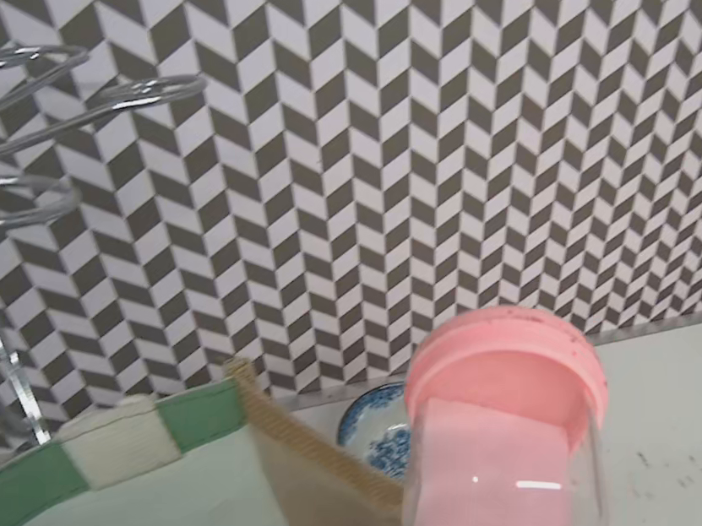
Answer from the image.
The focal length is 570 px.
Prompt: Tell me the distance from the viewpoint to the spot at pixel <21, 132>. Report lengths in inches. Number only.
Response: 18.4

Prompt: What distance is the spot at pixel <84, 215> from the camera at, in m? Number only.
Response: 0.505

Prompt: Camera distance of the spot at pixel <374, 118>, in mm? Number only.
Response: 501

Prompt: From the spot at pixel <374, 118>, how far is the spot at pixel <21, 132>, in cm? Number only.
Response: 25.2

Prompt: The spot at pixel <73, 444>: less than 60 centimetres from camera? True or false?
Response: True

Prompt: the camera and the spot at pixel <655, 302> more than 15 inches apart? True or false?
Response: True

